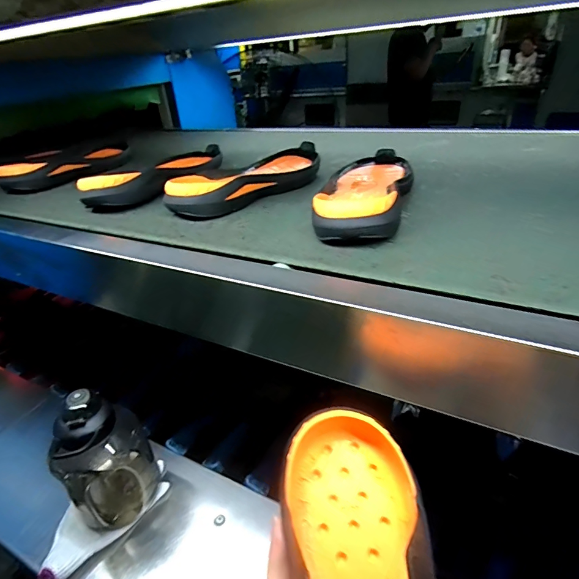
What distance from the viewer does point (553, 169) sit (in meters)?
0.618

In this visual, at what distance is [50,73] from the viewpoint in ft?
2.713

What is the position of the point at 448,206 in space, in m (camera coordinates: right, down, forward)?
(0.209, -0.109, 0.509)

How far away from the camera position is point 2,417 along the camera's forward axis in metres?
0.800

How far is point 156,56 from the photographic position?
3.552 feet

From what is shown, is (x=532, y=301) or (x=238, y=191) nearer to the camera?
(x=532, y=301)

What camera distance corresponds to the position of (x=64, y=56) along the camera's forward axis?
0.824 meters

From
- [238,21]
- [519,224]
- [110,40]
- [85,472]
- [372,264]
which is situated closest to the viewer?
[372,264]

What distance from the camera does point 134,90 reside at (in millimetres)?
1124

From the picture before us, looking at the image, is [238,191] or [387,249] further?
[238,191]

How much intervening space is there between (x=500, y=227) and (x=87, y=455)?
61.2 cm

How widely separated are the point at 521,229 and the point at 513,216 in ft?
0.125

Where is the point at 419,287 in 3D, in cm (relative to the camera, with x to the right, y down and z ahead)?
(12.1, -0.2, 36.1)

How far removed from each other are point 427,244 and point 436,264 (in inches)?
1.80

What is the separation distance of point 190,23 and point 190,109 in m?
0.279

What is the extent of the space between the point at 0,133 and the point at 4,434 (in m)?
0.642

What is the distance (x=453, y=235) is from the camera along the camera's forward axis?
437 millimetres

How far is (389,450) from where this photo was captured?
304 millimetres

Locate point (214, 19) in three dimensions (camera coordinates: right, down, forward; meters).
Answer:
(-0.218, -0.782, 1.125)

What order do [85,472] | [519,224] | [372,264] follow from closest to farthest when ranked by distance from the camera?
[372,264] < [519,224] < [85,472]

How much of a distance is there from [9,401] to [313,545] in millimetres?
837

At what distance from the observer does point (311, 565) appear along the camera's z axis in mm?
271
